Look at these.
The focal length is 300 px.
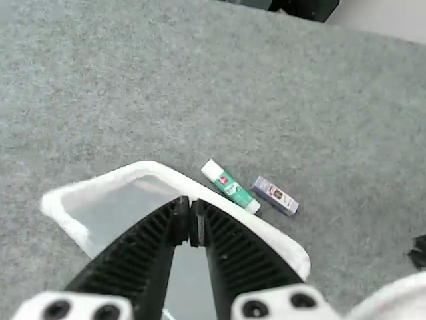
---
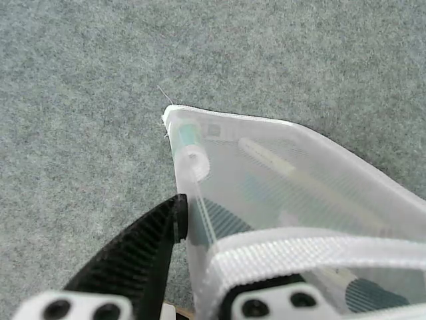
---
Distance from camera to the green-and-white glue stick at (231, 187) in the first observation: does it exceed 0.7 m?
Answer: No.
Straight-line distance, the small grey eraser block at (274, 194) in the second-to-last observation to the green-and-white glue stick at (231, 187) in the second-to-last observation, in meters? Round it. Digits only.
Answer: 0.06
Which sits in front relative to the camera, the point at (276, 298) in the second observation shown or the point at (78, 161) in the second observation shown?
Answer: point at (276, 298) in the second observation shown
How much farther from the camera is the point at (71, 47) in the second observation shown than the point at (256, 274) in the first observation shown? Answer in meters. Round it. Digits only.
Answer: 0.17
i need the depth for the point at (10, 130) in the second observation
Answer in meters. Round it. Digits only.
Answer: 0.26
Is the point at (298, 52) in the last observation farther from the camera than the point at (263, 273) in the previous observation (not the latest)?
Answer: Yes.
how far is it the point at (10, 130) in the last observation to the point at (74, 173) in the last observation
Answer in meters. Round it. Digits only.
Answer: 0.06
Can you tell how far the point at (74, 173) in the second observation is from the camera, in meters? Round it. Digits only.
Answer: 0.26
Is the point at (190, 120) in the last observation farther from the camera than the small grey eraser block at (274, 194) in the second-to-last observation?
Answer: No.
